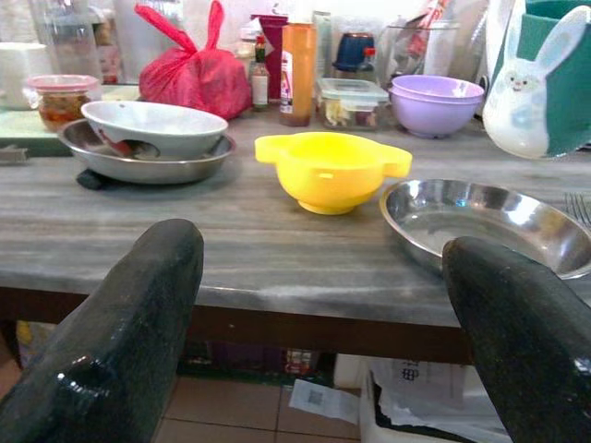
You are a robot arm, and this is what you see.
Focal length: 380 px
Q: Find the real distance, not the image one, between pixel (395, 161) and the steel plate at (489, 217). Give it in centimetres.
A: As the crow flies, pixel (395, 161) to the steel plate at (489, 217) is 10.3 cm.
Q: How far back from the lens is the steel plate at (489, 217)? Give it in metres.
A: Measured from the camera, the steel plate at (489, 217) is 0.347 m away.
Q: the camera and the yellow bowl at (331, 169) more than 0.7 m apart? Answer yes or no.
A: No
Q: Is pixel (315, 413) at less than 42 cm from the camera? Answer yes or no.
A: No
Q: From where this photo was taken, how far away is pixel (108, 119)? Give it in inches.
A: The estimated depth of pixel (108, 119) from the camera is 16.6 in.
